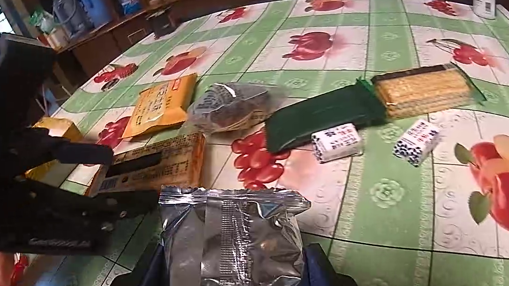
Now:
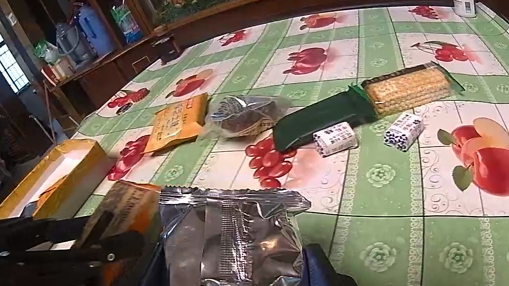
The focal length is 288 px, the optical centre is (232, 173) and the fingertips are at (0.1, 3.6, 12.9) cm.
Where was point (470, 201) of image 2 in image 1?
[486, 237]
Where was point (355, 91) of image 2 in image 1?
[363, 86]
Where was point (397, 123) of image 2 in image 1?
[410, 132]
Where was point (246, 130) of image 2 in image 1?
[235, 124]
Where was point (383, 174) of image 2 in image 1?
[389, 192]
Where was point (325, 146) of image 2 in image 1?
[324, 151]
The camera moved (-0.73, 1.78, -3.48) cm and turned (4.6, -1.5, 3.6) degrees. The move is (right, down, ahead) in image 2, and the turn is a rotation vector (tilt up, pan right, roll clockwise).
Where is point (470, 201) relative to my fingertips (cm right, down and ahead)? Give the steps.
Match in image 1: (486, 237)
Lens distortion: too large to triangulate
Estimated depth ≈ 14.3 cm
Right of the camera ≈ 16.0 cm
Down from the camera ≈ 1.9 cm
From the fingertips = (right, down, depth) − fingertips = (16.0, 1.9, 14.3) − (0.1, 3.6, 12.9) = (15.9, -1.7, 1.4) cm
If I closed now, would that point be between the fingertips? no
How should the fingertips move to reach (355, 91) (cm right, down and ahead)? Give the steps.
Match in image 1: (363, 86)
Lens distortion: too large to triangulate
Estimated depth ≈ 24.9 cm
Right of the camera ≈ 11.7 cm
Down from the camera ≈ -7.9 cm
From the fingertips = (right, down, depth) − fingertips = (11.7, -7.9, 24.9) − (0.1, 3.6, 12.9) = (11.6, -11.5, 12.0) cm
If I closed now, would that point be between the fingertips? no
